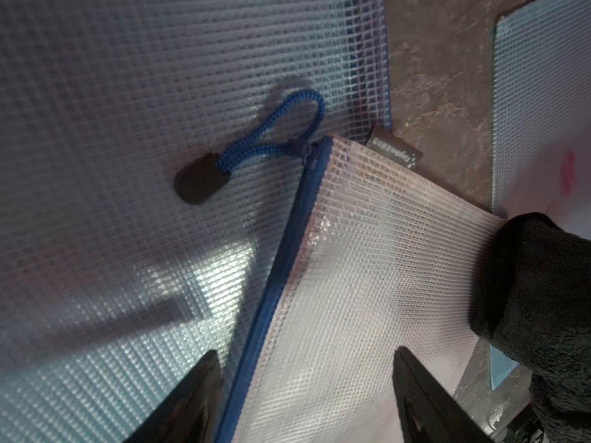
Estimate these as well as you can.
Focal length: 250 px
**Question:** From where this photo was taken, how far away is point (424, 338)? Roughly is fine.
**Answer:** Somewhere near 7 inches.

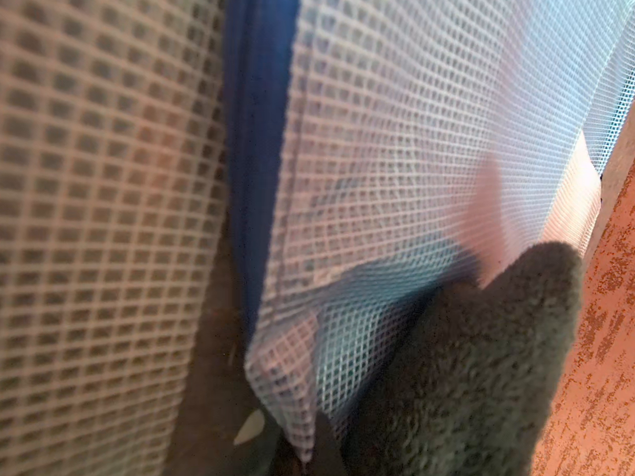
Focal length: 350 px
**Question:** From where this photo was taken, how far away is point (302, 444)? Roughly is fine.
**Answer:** Somewhere near 3 inches.

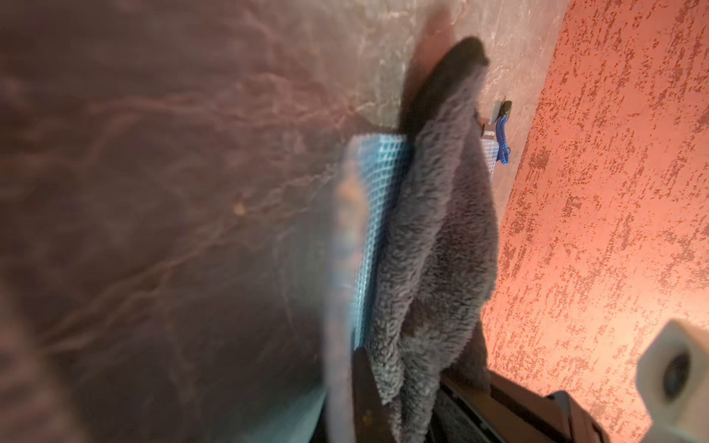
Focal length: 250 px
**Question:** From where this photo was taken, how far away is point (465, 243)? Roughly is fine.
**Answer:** Somewhere near 4 inches.

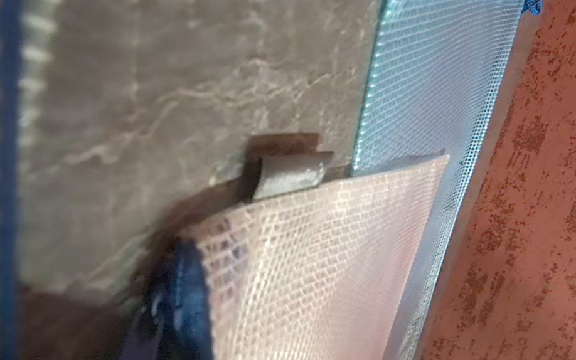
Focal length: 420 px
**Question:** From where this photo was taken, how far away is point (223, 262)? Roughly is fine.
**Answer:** Somewhere near 3 inches.

